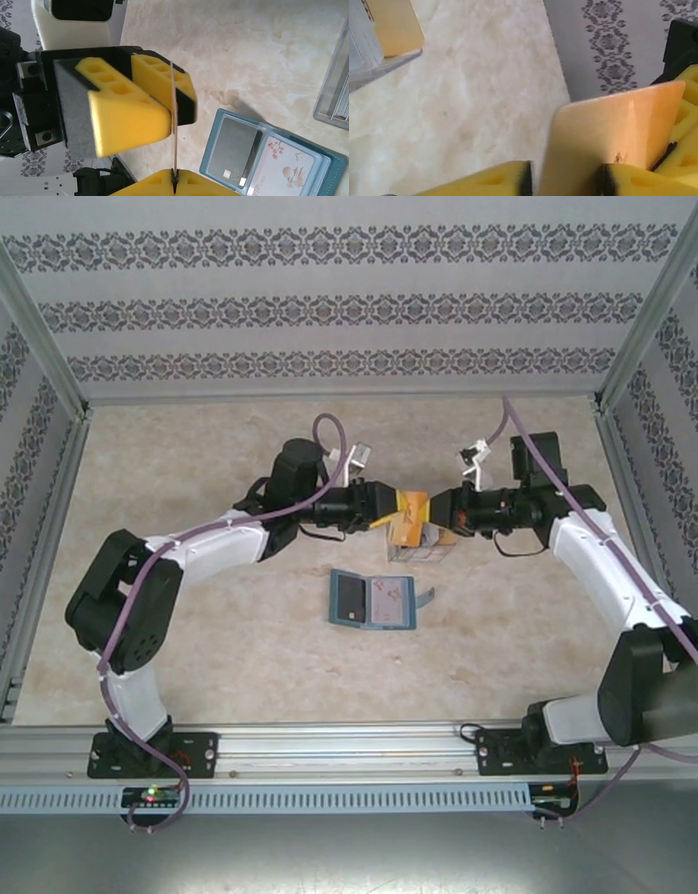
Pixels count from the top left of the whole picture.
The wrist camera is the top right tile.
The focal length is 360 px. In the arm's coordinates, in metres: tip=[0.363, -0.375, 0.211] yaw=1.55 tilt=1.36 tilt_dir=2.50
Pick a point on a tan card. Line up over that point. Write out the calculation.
Tan card: at (618, 128)
Where the gripper would land: (568, 179)
Gap right in the picture ≈ -0.005 m, ignoring height (the point only appears right of the landing spot because of the viewpoint)
Gap up in the picture ≈ 0.011 m
Picture right, in the arm's axes = (cos(yaw), sin(yaw)) = (cos(1.55), sin(1.55)) = (0.021, 1.000)
Picture up, in the arm's axes = (-sin(yaw), cos(yaw)) = (-1.000, 0.021)
Move = gap right × picture right + gap up × picture up = -0.005 × (0.021, 1.000) + 0.011 × (-1.000, 0.021) = (-0.011, -0.005) m
New position = tip + move = (0.363, -0.375) + (-0.011, -0.005) = (0.352, -0.380) m
Distance to move = √((-0.011)² + (-0.005)²) = 0.012 m
Lined up before the move (within 0.02 m)? 0.012 < 0.02, so yes
